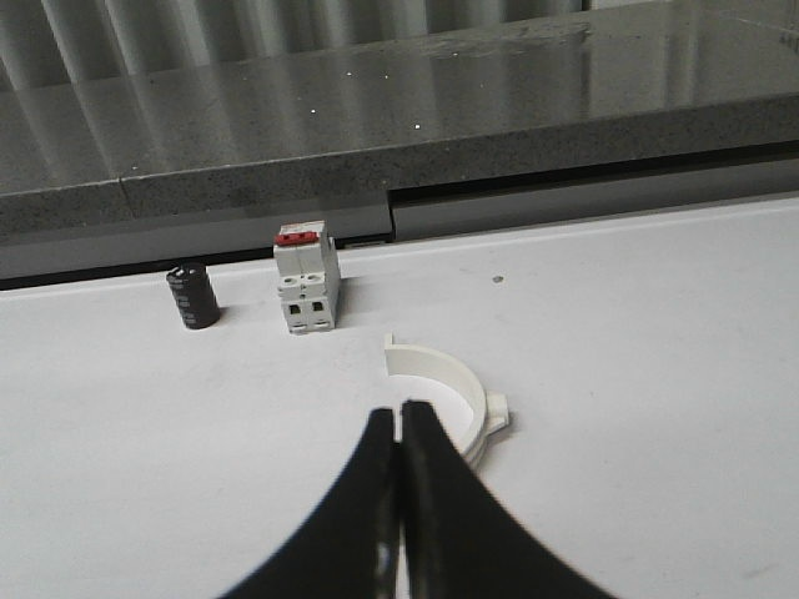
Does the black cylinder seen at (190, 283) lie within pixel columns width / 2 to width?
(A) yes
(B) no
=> (B) no
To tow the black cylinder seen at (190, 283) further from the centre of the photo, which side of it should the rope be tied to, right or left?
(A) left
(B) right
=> (A) left
